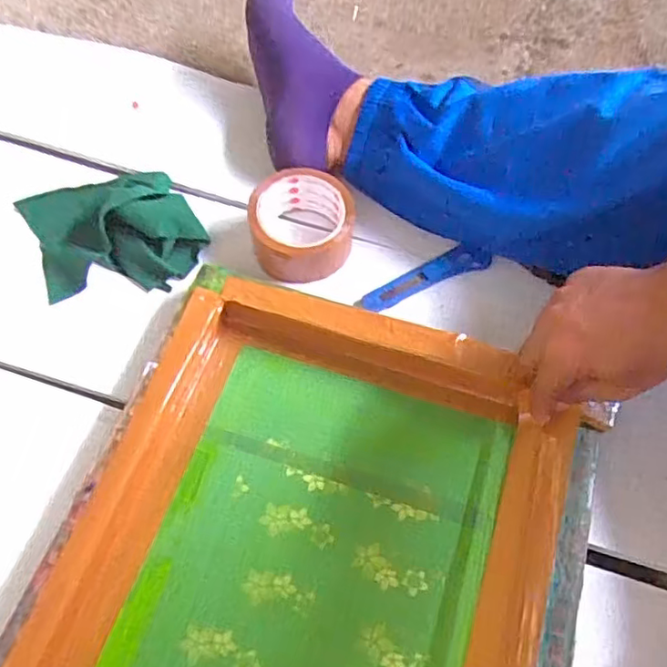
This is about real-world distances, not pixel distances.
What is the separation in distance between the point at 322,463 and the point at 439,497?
9.7cm

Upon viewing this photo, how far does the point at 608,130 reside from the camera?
0.470 m

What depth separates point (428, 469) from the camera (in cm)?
47.8

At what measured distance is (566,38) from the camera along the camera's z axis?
0.741 metres

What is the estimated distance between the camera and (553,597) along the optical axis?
1.337 ft

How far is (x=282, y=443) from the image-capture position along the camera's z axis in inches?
19.31

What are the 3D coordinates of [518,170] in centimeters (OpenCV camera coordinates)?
(15.6, -13.7, 50.7)

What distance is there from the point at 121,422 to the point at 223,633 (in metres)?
0.174

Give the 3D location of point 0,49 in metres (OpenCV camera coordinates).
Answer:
(-0.377, -0.321, 0.691)

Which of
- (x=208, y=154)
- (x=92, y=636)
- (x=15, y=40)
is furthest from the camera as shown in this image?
(x=15, y=40)

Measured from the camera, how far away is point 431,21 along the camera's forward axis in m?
0.783

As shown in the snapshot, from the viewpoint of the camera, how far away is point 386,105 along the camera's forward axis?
0.562 metres

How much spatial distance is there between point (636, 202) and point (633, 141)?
4.8cm

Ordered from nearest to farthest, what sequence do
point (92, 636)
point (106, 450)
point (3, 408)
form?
point (92, 636), point (106, 450), point (3, 408)

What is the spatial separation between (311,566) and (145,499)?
0.136 meters

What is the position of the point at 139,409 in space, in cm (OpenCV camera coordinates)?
(-15.2, 6.0, 47.0)

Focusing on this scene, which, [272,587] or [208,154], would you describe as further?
[208,154]

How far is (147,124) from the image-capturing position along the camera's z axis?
65.2 centimetres

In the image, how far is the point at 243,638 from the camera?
42.2cm

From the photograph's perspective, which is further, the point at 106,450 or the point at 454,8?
the point at 454,8

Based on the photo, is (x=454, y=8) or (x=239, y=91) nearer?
(x=239, y=91)

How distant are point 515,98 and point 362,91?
0.484 ft

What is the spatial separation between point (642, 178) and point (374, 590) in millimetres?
377
